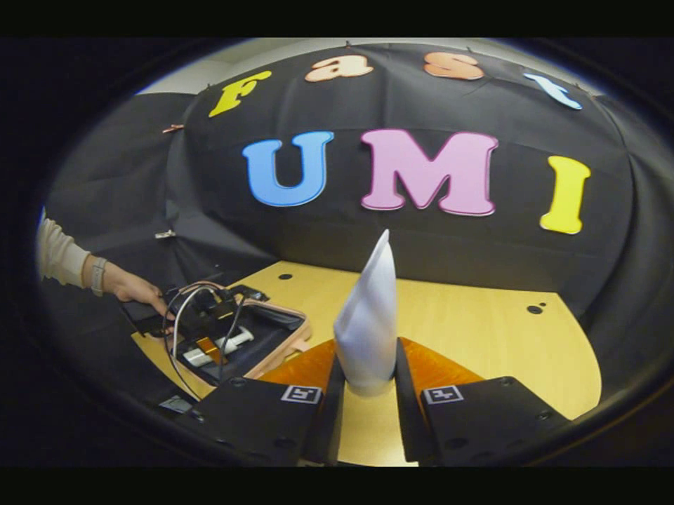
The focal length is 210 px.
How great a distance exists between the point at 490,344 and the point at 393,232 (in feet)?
1.49

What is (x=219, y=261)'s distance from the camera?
0.82 metres

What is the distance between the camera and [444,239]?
1.862ft

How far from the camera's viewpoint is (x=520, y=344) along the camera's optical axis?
0.31 m

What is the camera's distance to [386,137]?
0.49 m

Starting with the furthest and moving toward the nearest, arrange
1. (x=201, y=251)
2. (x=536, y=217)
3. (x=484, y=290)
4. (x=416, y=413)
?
1. (x=201, y=251)
2. (x=484, y=290)
3. (x=536, y=217)
4. (x=416, y=413)

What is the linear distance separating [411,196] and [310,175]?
1.049ft

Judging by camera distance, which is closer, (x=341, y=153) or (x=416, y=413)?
(x=416, y=413)

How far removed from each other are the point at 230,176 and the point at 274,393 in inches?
30.24

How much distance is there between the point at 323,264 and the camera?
0.80 meters

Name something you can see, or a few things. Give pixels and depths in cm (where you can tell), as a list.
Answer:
- white tube [368,315]
- bottle [229,348]
- table [479,330]: 40.5 cm
- suitcase [289,344]: 36.7 cm

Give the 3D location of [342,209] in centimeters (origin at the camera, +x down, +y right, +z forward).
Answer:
(-15.3, 1.6, 65.2)

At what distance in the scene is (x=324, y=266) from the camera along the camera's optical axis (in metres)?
0.82

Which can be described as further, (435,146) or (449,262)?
(449,262)

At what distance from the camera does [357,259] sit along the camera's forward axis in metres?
0.73

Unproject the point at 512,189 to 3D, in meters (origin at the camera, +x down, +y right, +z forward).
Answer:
(-0.218, 0.466, 0.400)

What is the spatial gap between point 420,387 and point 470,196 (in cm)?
56.8

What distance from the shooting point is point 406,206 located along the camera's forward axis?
1.865 feet
